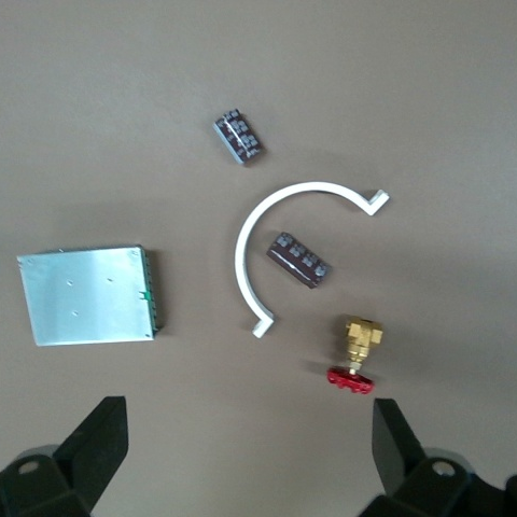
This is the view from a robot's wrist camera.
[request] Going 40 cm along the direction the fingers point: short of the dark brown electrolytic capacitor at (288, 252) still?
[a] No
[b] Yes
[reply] [a]
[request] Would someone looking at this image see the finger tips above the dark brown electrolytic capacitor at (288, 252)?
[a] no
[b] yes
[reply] [a]
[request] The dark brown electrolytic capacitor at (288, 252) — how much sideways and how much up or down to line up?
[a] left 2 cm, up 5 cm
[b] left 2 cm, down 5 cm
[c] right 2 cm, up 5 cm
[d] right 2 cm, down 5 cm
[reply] [c]
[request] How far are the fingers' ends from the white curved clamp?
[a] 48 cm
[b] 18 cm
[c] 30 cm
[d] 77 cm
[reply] [c]
